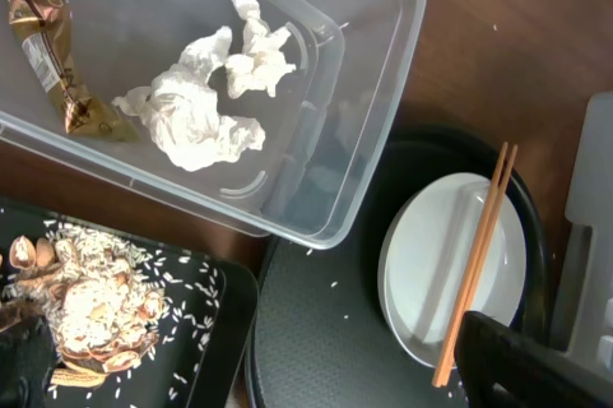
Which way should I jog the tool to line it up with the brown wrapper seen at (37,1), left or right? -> Left
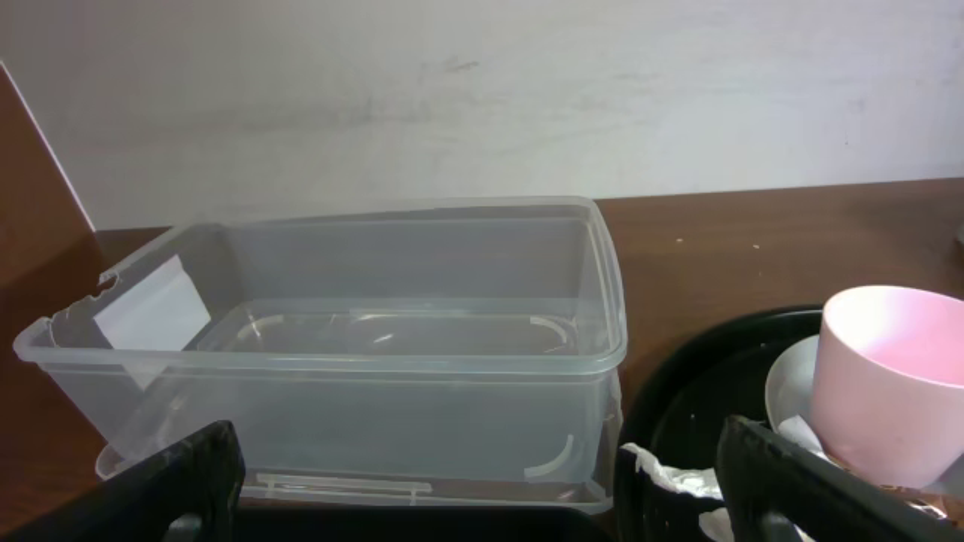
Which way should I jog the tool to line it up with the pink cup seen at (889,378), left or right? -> Right
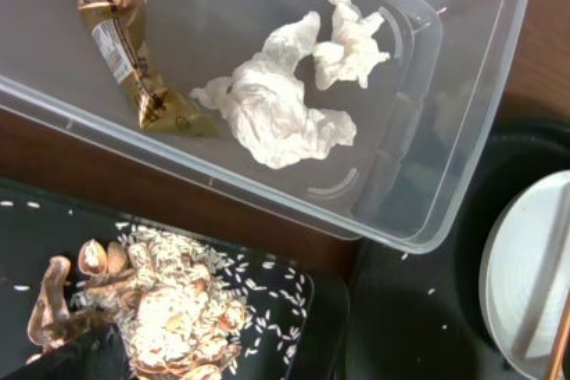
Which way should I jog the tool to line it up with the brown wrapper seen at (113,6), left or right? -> Left
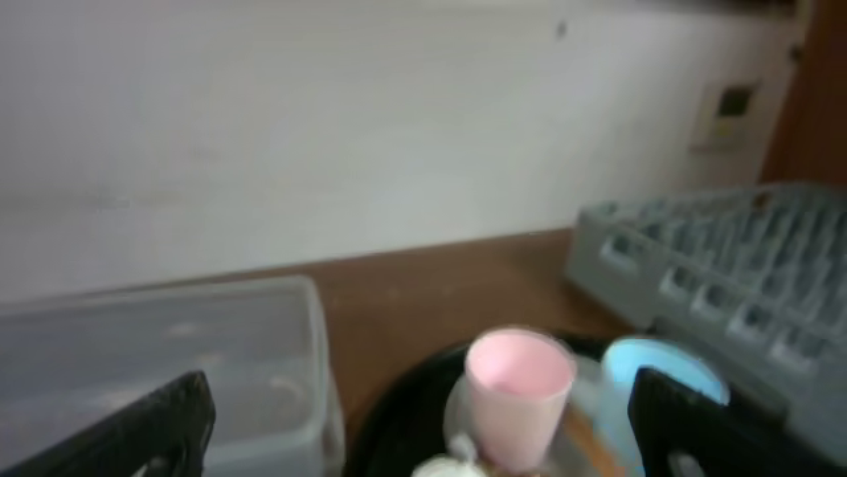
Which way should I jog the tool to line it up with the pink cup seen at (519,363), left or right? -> Right
